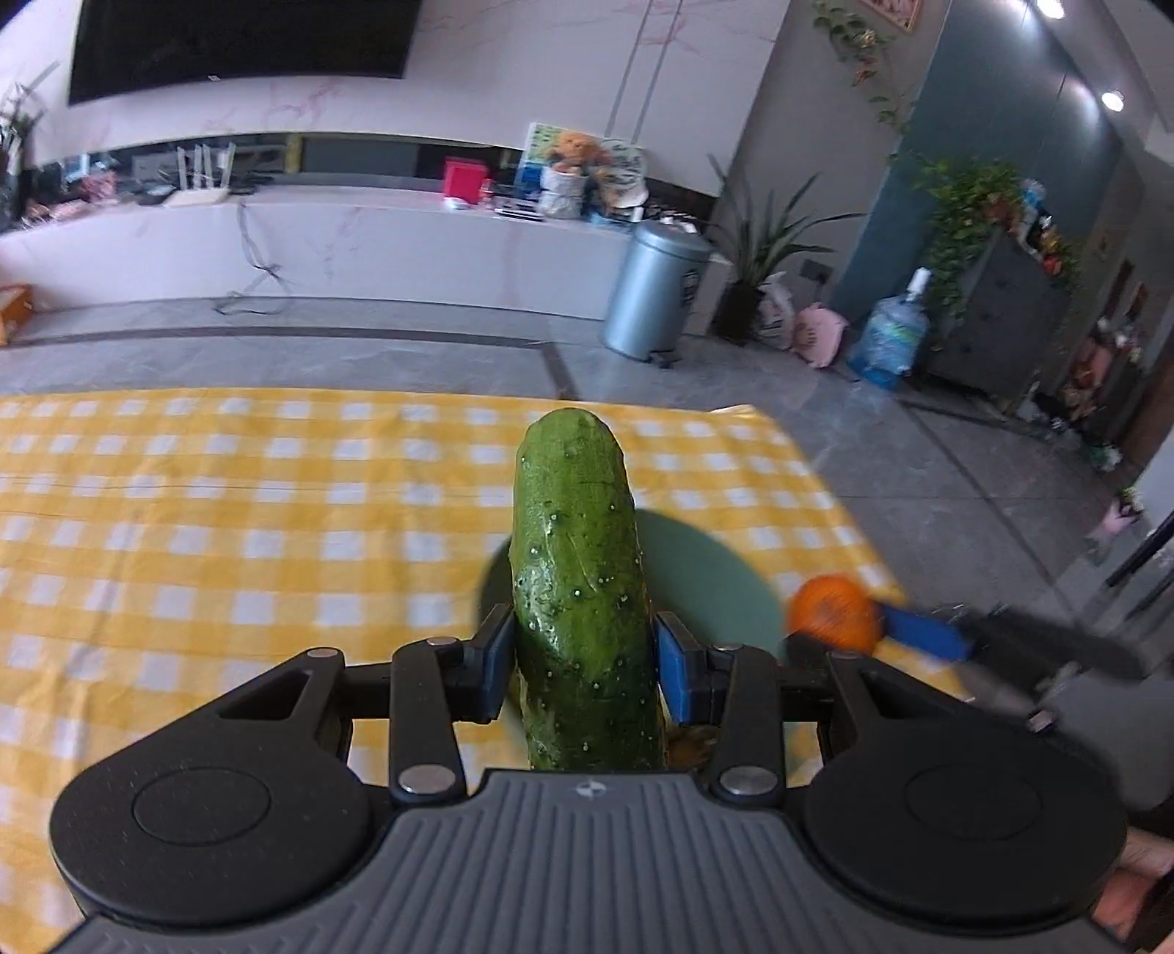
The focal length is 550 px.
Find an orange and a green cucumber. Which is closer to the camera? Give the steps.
Orange: at (829, 621), depth ≈ 19.5 cm
Green cucumber: at (580, 601), depth ≈ 13.4 cm
Comparison: 13.4 < 19.5
Closer: green cucumber
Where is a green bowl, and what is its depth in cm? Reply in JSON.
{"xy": [695, 577], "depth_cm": 36.8}
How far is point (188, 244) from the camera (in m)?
1.164
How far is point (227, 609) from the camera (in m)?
0.295
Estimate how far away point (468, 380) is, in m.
1.316
